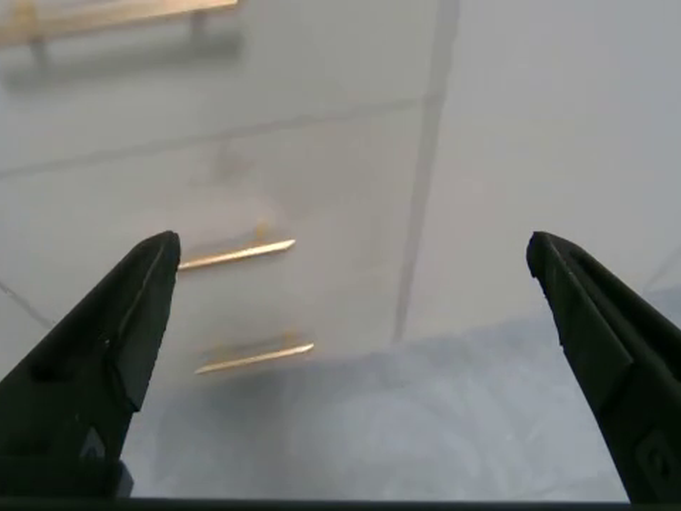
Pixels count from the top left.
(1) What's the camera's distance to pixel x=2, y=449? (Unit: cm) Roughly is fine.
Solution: 6
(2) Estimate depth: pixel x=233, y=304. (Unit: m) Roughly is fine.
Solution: 0.58
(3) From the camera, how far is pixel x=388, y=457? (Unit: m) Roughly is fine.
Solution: 0.74
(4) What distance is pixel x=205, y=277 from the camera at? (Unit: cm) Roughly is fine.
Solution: 52
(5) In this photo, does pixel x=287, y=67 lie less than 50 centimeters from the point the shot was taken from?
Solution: Yep
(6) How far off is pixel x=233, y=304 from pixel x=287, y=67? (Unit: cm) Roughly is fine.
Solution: 32
